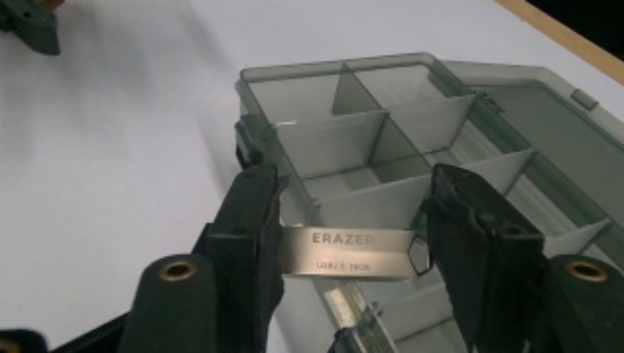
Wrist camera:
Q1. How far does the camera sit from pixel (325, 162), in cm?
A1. 23.5 cm

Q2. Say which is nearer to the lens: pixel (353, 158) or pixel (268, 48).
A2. Pixel (353, 158)

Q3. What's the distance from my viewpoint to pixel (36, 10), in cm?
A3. 19.6 cm

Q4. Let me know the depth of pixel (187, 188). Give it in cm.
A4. 22.3 cm

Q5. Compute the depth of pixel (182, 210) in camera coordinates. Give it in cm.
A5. 21.3 cm

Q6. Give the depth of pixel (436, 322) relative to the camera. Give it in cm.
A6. 18.3 cm

